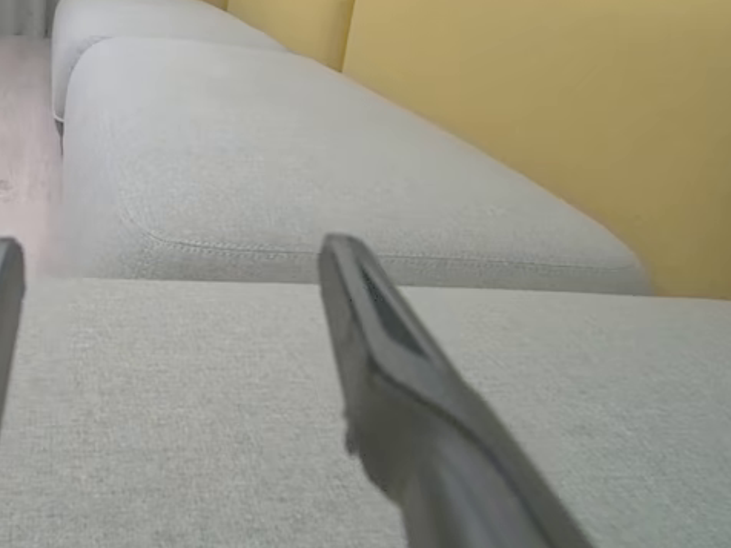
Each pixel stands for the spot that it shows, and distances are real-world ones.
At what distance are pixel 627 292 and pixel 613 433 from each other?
45.2 centimetres

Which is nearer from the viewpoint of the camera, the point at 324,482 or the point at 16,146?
the point at 324,482

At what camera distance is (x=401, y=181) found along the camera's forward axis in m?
0.82

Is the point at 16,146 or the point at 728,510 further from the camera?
the point at 16,146

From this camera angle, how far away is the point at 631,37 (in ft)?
3.10

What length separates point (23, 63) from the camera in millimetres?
2675

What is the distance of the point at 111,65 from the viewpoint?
1.23 metres

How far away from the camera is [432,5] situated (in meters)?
1.38

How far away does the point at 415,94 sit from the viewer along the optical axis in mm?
1403

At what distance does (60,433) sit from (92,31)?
1.56m

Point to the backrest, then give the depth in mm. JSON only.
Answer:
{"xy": [688, 77], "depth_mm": 871}

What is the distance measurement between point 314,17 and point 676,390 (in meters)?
1.56

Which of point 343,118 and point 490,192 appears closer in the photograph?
point 490,192

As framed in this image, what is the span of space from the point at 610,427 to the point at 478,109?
0.88 metres

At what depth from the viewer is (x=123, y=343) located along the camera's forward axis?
37.4cm

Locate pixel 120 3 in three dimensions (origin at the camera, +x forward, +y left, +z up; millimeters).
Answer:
(2038, 693, 786)

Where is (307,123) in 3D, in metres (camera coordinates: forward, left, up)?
(0.955, 0.071, 0.190)

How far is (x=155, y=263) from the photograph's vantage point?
0.63 metres
